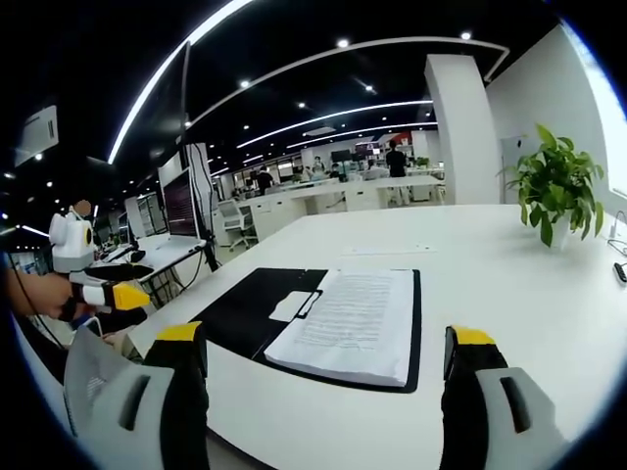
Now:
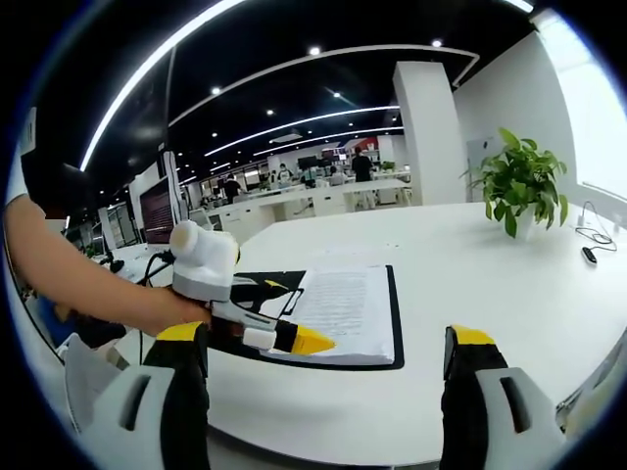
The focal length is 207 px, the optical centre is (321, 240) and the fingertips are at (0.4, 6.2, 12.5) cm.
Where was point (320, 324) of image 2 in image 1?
[334, 333]
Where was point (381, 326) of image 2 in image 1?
[398, 341]
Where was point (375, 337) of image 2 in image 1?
[390, 354]
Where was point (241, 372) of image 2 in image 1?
[246, 375]
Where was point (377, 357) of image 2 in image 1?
[388, 378]
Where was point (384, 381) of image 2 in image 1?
[394, 404]
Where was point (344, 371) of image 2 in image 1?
[352, 389]
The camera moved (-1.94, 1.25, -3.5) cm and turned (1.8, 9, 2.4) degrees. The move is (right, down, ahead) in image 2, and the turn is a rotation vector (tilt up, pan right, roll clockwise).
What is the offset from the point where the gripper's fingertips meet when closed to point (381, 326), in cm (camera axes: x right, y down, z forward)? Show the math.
In image 1: (398, 341)
Lens distortion: too large to triangulate
Estimated depth ~ 30.6 cm
Right of the camera ~ 9.7 cm
Down from the camera ~ 14.0 cm
Offset = (right, down, depth) - fingertips = (9.7, 14.0, 30.6) - (0.4, 6.2, 12.5) = (9.3, 7.8, 18.1) cm
Is that point where the fingertips would close? no
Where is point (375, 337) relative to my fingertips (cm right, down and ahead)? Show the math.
In image 1: (390, 354)
Lens distortion: too large to triangulate
Estimated depth ~ 28.5 cm
Right of the camera ~ 8.2 cm
Down from the camera ~ 14.8 cm
Offset = (right, down, depth) - fingertips = (8.2, 14.8, 28.5) - (0.4, 6.2, 12.5) = (7.8, 8.6, 16.0) cm
Is that point where the fingertips would close? no
